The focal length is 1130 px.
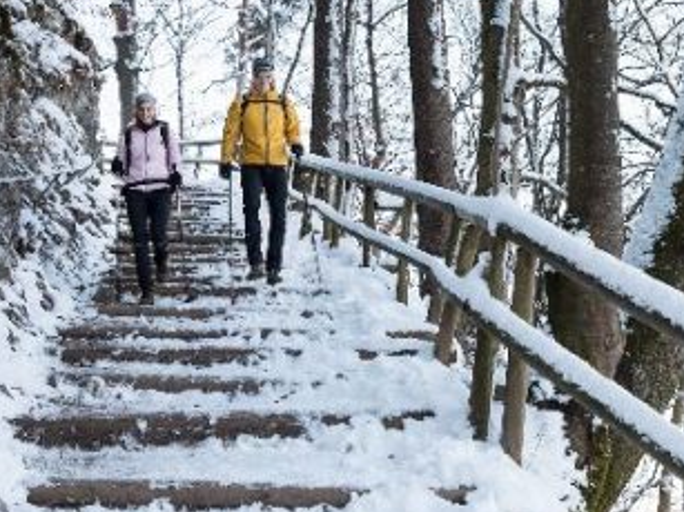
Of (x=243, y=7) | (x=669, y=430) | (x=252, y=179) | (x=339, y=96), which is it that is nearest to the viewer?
(x=669, y=430)

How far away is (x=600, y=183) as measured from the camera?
20.3 feet

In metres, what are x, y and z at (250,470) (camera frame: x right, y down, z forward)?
(-0.42, 1.01, 5.45)

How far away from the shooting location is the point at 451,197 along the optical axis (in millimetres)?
6703

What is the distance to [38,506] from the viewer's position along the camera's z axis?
515 centimetres

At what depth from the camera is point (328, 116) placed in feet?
52.7

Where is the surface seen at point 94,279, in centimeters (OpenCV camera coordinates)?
(-230, 21, 1096)

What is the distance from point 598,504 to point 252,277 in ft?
18.0

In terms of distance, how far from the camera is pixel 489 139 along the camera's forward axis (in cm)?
924

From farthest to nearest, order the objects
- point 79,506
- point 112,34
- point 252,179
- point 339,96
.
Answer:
point 112,34
point 339,96
point 252,179
point 79,506

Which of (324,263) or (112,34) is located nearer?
(324,263)

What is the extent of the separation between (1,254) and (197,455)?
10.6 feet

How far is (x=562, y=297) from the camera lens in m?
5.87

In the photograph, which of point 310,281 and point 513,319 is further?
point 310,281

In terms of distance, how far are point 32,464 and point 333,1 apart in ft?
36.1

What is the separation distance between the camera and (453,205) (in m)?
6.55

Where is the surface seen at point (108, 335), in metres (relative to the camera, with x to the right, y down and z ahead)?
(-1.60, 0.54, 8.08)

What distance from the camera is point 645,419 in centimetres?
396

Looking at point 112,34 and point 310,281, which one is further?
point 112,34

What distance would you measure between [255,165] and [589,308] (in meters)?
5.01

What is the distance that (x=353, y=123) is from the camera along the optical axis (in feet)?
92.3

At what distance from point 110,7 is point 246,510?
62.3ft

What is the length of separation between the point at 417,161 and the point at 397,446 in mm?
5739
